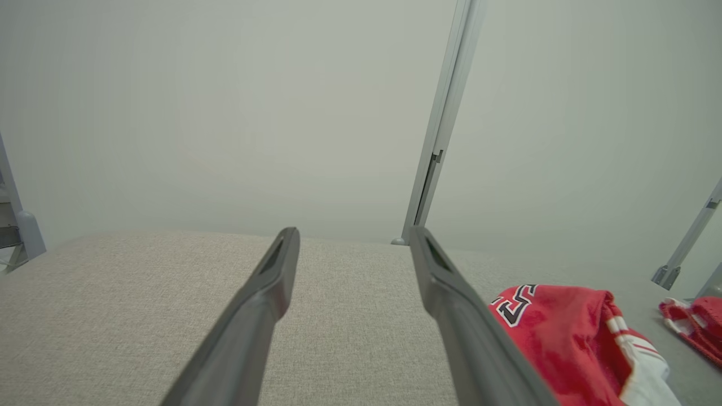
(1) In this picture, how far from the camera is pixel (x=394, y=251) (inches)? Tell me briefly.
Solution: Pixel (x=394, y=251) lies at roughly 18.0 inches from the camera.
(2) Do you think pixel (x=141, y=125) or pixel (x=127, y=358) is closer to the camera? Use a full sentence.
Solution: In this photo, of pixel (x=141, y=125) and pixel (x=127, y=358), the one closer to the camera is pixel (x=127, y=358).
(3) Pixel (x=74, y=100) nearer to the lens than the garment seen at (x=570, y=343)? Yes or no?
Solution: No
